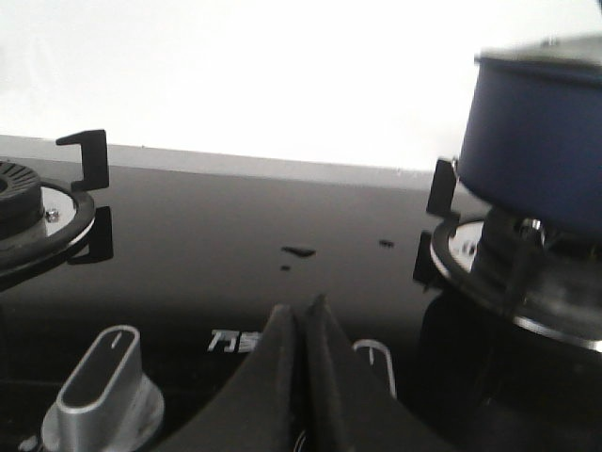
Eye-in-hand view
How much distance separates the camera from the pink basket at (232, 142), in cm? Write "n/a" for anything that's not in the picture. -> n/a
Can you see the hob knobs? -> Yes
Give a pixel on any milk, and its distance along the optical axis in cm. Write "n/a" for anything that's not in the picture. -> n/a
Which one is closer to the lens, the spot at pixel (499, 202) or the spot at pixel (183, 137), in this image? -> The spot at pixel (499, 202)
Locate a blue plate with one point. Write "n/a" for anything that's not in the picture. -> n/a
